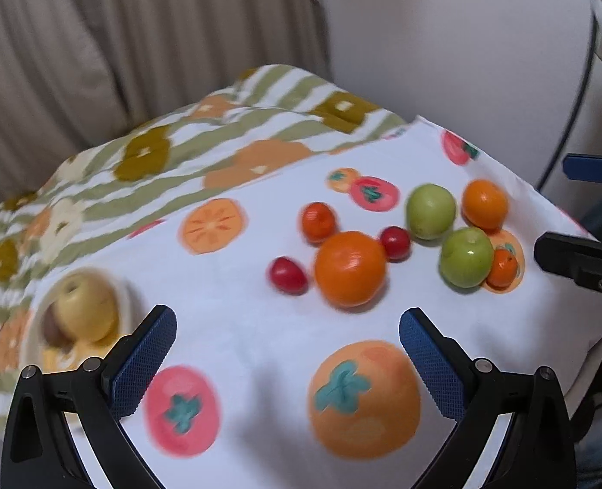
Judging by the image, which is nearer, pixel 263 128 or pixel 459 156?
pixel 459 156

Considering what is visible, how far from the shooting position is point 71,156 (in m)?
0.839

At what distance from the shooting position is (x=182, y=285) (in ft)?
0.822

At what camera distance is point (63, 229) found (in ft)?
1.977

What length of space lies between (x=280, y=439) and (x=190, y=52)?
4.411 feet

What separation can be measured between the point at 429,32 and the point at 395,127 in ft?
1.323

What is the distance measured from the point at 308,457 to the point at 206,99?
1.214 m

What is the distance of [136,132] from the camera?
84.1 cm

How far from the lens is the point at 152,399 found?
17.9cm

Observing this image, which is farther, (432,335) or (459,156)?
(459,156)

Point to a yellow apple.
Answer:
(84, 308)

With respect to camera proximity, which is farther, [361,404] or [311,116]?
[311,116]

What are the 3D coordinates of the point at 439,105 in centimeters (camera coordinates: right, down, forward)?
(48.2, -46.8, 73.1)

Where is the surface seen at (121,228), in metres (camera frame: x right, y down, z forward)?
(-0.490, -0.040, 0.605)

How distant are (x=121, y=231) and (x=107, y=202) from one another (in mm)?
153

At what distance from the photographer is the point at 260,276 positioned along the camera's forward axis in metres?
0.249

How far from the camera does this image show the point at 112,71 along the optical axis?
2.361ft

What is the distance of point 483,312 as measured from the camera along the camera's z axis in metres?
0.196
